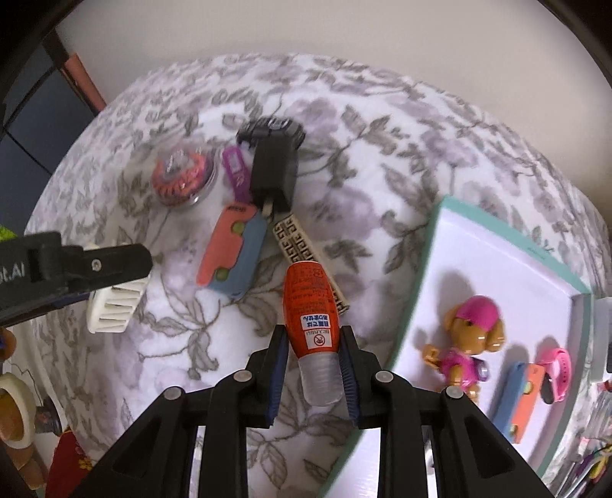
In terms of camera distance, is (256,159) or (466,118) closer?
(256,159)

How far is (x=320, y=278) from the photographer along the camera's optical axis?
12.2 centimetres

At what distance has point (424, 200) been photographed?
0.18m

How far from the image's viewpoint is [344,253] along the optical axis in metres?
0.18

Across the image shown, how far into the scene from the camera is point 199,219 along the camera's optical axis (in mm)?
197

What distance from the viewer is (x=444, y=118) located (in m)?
0.22

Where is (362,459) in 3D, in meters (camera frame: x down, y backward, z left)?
(0.138, -0.128, -0.038)

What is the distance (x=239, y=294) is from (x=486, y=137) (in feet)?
1.13

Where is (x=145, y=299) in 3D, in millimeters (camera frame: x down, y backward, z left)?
(28, -179, 153)

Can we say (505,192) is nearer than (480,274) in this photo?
No

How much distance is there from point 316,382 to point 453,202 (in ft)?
0.52

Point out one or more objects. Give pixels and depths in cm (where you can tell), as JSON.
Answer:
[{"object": "clip", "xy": [115, 303], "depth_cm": 9.6}, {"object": "gold patterned bar", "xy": [302, 245], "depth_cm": 16.7}, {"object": "toy dog", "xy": [467, 341], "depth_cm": 12.1}, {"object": "pink band", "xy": [557, 374]}, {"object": "clear cap", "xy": [321, 381]}, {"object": "salmon-and-blue case", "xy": [233, 249], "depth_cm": 16.4}]

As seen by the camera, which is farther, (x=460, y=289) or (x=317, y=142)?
(x=317, y=142)

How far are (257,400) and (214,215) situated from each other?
17.1cm

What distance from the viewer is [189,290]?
0.18m

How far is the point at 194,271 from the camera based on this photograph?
0.18 metres

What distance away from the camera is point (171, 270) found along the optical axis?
185mm

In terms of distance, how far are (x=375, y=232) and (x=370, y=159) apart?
78mm
